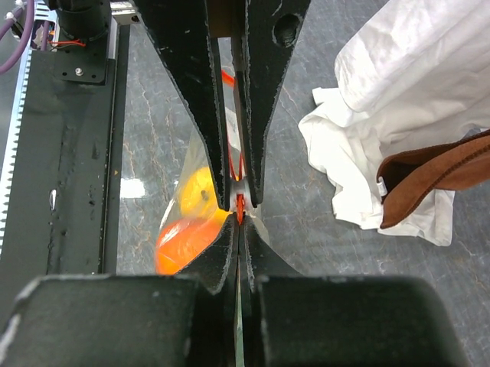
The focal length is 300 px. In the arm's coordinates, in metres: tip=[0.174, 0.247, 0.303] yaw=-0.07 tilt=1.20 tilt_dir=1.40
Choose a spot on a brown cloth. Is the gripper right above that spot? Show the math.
Brown cloth: at (455, 166)
Spot straight below the gripper: (190, 264)
Gap right in the image ~ 0.250 m
Gap up in the image ~ 0.087 m
Image right, in the arm's axes = (cos(yaw), sin(yaw)) = (cos(-0.07), sin(-0.07)) = (0.998, -0.070)
Image up, in the arm's axes = (-sin(yaw), cos(yaw)) = (0.070, 0.998)
Move = gap right * image right + gap up * image up = 0.250 * (0.998, -0.070) + 0.087 * (0.070, 0.998) = (0.256, 0.069) m
Goal = tip + move = (0.174, 0.247) + (0.256, 0.069) = (0.430, 0.316) m
Distance to move = sqrt(0.256**2 + 0.069**2) = 0.265 m
Lined up (within 0.02 m)? 0.265 >= 0.02, so no
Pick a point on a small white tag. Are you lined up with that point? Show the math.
Small white tag: at (381, 187)
Spot straight below the gripper: (190, 264)
Gap right in the image ~ 0.273 m
Gap up in the image ~ 0.109 m
Image right, in the arm's axes = (cos(yaw), sin(yaw)) = (cos(-0.07), sin(-0.07)) = (0.998, -0.070)
Image up, in the arm's axes = (-sin(yaw), cos(yaw)) = (0.070, 0.998)
Move = gap right * image right + gap up * image up = 0.273 * (0.998, -0.070) + 0.109 * (0.070, 0.998) = (0.280, 0.090) m
Goal = tip + move = (0.174, 0.247) + (0.280, 0.090) = (0.454, 0.337) m
Distance to move = sqrt(0.280**2 + 0.090**2) = 0.294 m
Lined up (within 0.02 m)? 0.294 >= 0.02, so no
